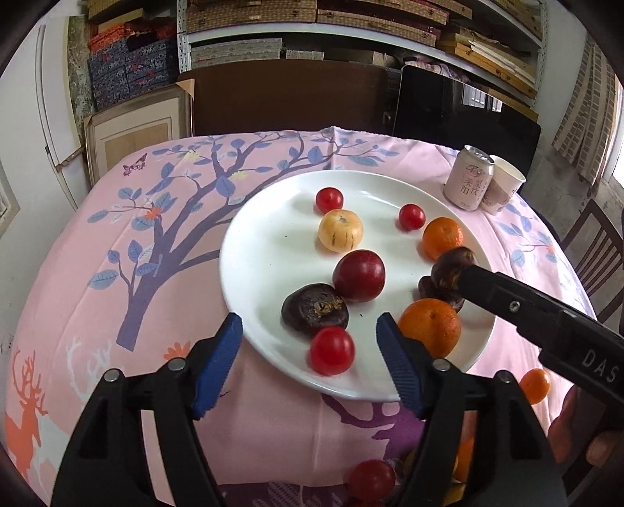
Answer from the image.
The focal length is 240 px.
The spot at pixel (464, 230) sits 227 millimetres from the camera.
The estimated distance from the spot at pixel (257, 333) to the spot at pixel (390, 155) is 394 millimetres.
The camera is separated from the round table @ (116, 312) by 170 millimetres.
